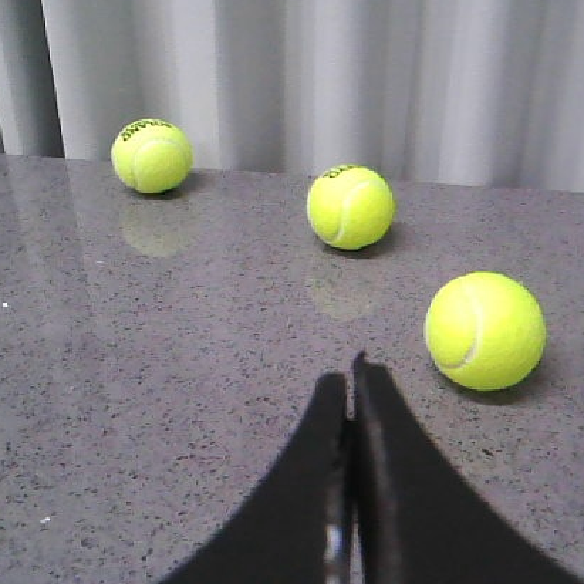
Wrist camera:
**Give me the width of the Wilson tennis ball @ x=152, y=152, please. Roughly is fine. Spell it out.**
Sixty-nine millimetres.

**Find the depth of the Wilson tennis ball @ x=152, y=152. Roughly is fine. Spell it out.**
Six hundred three millimetres.

